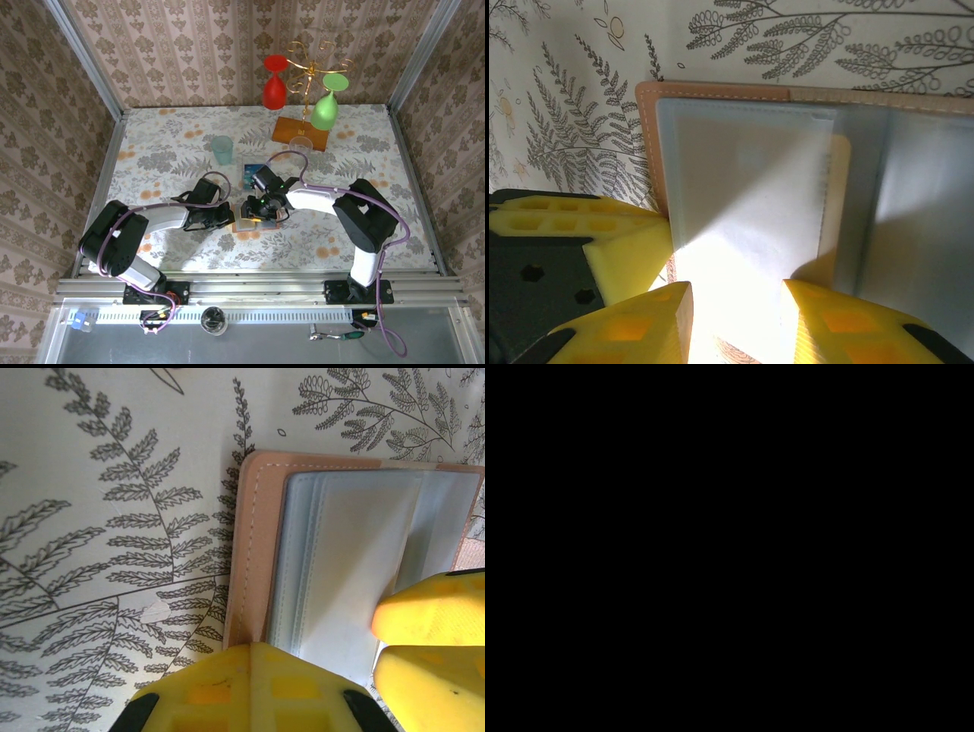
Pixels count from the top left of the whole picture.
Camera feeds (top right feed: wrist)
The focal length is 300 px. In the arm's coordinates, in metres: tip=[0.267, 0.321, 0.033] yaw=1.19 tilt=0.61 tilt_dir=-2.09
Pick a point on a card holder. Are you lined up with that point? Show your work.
Card holder: at (777, 197)
Where the gripper would land if lowered vertically: (754, 276)
Error right in the picture ~ 0.008 m
Error up in the picture ~ 0.031 m
Picture right, in the arm's axes = (cos(yaw), sin(yaw)) = (cos(1.19), sin(1.19)) = (0.372, 0.928)
Picture up, in the arm's axes = (-sin(yaw), cos(yaw)) = (-0.928, 0.372)
Move = error right * picture right + error up * picture up = 0.008 * (0.372, 0.928) + 0.031 * (-0.928, 0.372) = (-0.026, 0.019) m
Goal = tip + move = (0.267, 0.321) + (-0.026, 0.019) = (0.241, 0.340) m
Length of the move = sqrt((-0.026)**2 + 0.019**2) = 0.032 m
Lined up (within 0.02 m)? 0.032 >= 0.02, so no
